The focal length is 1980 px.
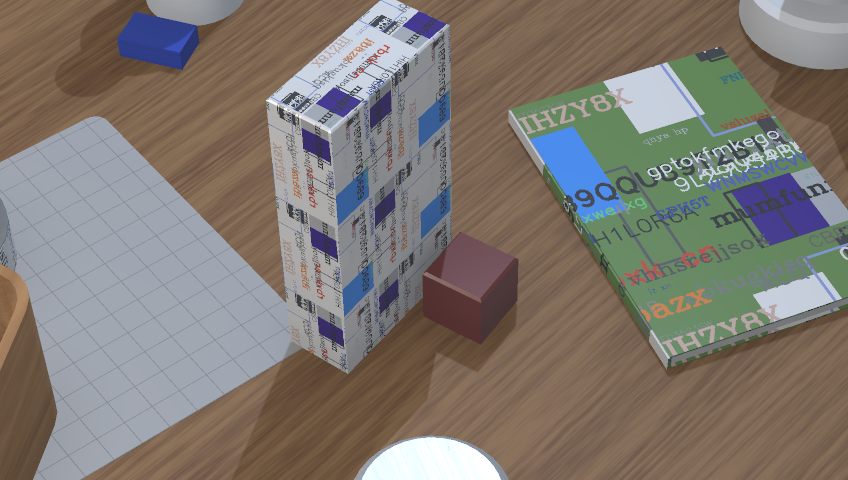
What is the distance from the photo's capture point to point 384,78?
884mm

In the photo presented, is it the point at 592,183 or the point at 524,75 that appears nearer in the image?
the point at 592,183

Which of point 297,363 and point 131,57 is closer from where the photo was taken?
point 297,363

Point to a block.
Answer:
(158, 40)

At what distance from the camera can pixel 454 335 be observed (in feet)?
3.282

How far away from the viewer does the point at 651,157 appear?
1.071 m

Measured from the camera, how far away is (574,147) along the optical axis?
3.535ft

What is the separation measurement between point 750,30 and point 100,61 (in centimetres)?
37.7

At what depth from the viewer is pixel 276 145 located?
894 mm

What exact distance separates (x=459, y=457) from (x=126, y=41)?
437mm

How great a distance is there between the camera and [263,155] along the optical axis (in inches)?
42.94

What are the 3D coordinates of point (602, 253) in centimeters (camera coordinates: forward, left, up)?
(102.5, -9.3, -0.7)

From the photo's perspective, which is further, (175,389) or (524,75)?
(524,75)

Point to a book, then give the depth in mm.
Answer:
(693,203), 1047 mm

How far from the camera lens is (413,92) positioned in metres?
0.908

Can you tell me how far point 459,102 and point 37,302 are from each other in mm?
264

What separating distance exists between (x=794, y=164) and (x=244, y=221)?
0.298 m

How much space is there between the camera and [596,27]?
1.159 m

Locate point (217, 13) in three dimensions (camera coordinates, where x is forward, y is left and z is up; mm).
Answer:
(1164, 122, 133)
